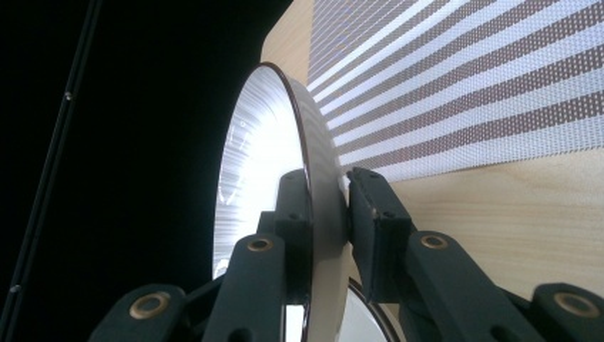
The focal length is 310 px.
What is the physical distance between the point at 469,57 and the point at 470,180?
0.271ft

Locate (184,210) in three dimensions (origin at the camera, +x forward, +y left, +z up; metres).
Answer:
(1.162, 0.439, -0.148)

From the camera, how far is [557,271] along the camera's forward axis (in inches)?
5.72

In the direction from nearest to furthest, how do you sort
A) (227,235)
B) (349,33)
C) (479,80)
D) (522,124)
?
(522,124) → (479,80) → (227,235) → (349,33)

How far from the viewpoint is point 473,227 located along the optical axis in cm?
18.4

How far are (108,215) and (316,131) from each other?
3.772 ft

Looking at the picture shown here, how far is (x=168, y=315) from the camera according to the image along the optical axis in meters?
0.054

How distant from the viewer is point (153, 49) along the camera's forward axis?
1178mm

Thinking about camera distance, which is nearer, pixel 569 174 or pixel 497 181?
pixel 569 174

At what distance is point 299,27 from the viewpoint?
18.67 inches

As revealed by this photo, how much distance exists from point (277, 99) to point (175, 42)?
48.38 inches

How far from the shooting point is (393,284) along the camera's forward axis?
0.078 metres

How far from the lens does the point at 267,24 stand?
1.411 meters

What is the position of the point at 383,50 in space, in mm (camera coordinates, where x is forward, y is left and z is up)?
(285, -76, 111)

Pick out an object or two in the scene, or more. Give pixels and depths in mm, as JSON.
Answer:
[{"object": "striped placemat", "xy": [463, 91], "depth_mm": 204}]

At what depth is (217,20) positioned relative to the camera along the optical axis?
1.305 metres

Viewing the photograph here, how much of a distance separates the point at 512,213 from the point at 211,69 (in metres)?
1.291

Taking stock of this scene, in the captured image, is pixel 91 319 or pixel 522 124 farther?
pixel 91 319
